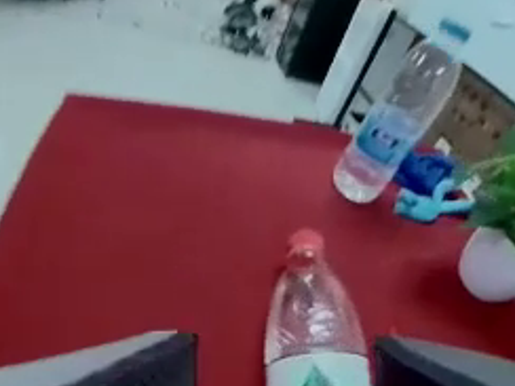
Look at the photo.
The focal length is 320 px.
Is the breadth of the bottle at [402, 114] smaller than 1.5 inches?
No
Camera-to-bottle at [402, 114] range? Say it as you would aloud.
Twelve inches
